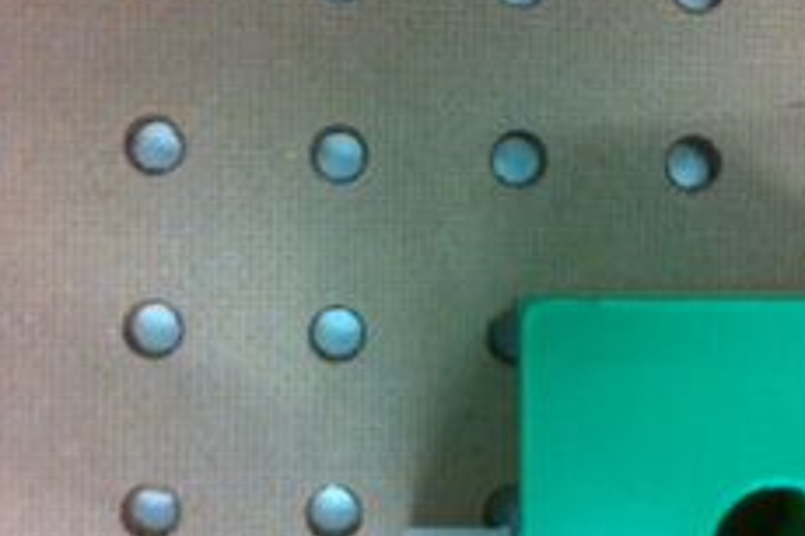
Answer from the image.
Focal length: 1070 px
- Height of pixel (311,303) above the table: 0 inches
